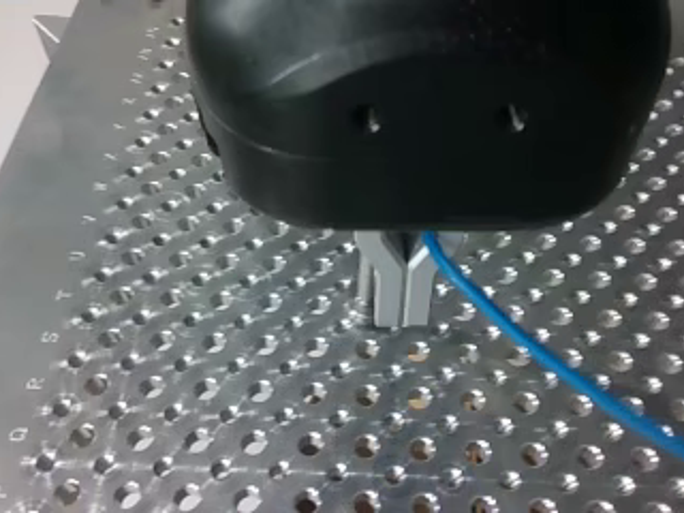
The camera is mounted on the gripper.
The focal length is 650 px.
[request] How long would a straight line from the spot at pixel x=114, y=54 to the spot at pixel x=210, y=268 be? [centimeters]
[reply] 15.9cm.
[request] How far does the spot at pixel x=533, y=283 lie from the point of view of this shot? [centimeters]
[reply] 27.7cm.
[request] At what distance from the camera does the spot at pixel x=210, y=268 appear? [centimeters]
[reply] 27.8cm.
